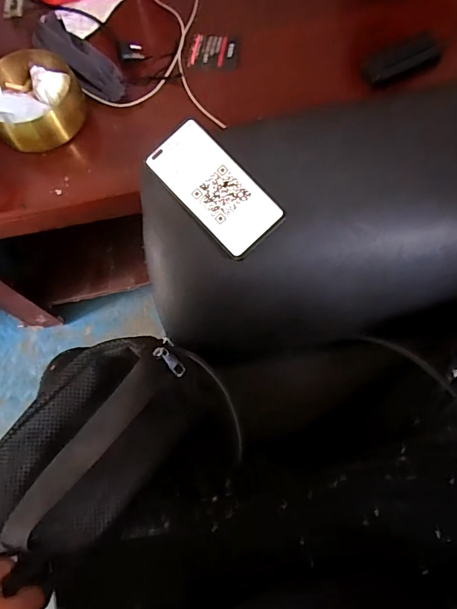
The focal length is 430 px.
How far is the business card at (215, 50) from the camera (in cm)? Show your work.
Edge pixels: (189, 51), (238, 50)
Real span across the line of sight ≈ 7.5 cm
Apparent span = √((238 - 189)² + (51 - 50)²) = 49 px
Distance from the camera = focal length · real span / apparent span = 430 · 7.5 / 49 = 65.8 cm
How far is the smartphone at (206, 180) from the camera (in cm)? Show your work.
Edge pixels: (166, 139), (261, 238)
Real span across the line of sight ≈ 15.6 cm
Apparent span = √((261 - 166)² + (238 - 139)²) = 137 px
Distance from the camera = focal length · real span / apparent span = 430 · 15.6 / 137 = 49.0 cm
